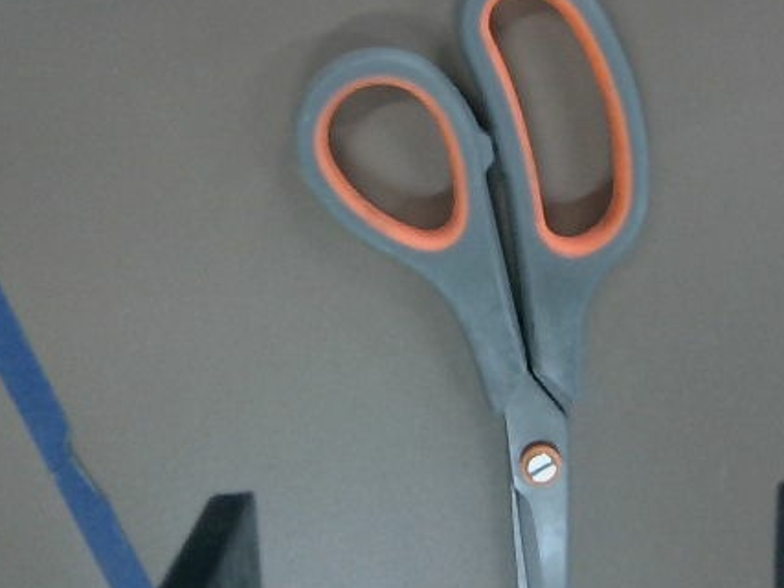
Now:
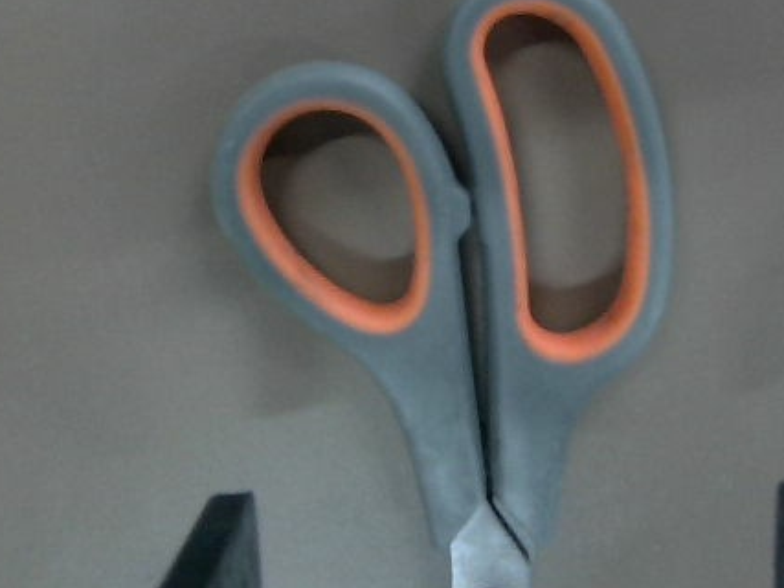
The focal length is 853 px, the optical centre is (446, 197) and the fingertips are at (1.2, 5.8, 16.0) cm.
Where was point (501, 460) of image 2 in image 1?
[536, 337]
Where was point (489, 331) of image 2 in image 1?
[516, 239]
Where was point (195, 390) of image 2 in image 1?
[294, 314]
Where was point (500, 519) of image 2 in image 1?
[540, 384]
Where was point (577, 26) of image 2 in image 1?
[559, 0]
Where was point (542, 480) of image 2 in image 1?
[569, 350]
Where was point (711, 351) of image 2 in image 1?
[687, 237]
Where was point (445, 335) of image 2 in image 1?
[483, 246]
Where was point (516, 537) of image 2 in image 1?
[554, 397]
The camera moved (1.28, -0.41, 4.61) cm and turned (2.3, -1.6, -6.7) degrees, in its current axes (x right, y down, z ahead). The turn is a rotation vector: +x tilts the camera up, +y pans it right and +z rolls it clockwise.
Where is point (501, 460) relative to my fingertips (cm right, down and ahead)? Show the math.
Match in image 1: (536, 337)
Lens distortion: small
With the camera's turn undone = (536, 337) rotated by (-2.3, 1.6, 6.7) degrees = (542, 384)
Disparity in y = 384 - 460 = -76 px
Pixels from centre = 384 - 197 = 187 px
Depth = (focal length * move down - pixels from centre * move ahead) / disparity = (853 * (-0.41) - 187 * 4.61) / (-76) = (-349.73 - 862.07) / (-76) = -1211.8 / (-76) = 15.9 cm
Right of the camera = (x - centre x) * depth / focal length = (501 - 446) * 15.9 / 853 = 1.0 cm
Down from the camera = (y - centre y) * depth / focal length = (460 - 197) * 15.9 / 853 = 4.9 cm
Offset = (right, down, depth) - fingertips = (1.0, 4.9, 15.9) - (1.2, 5.8, 16.0) = (-0.2, -0.9, -0.1) cm
Between the fingers? yes
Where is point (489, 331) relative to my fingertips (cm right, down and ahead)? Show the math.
Match in image 1: (516, 239)
Lens distortion: small
With the camera's turn undone = (516, 239) rotated by (-2.3, 1.6, 6.7) degrees = (533, 283)
Disparity in y = 283 - 331 = -48 px
Pixels from centre = 283 - 197 = 86 px
Depth = (focal length * move down - pixels from centre * move ahead) / disparity = (853 * (-0.41) - 86 * 4.61) / (-48) = (-349.73 - 396.46) / (-48) = -746.19 / (-48) = 15.5 cm
Right of the camera = (x - centre x) * depth / focal length = (489 - 446) * 15.5 / 853 = 0.8 cm
Down from the camera = (y - centre y) * depth / focal length = (331 - 197) * 15.5 / 853 = 2.4 cm
Offset = (right, down, depth) - fingertips = (0.8, 2.4, 15.5) - (1.2, 5.8, 16.0) = (-0.4, -3.4, -0.5) cm
Between the fingers? no
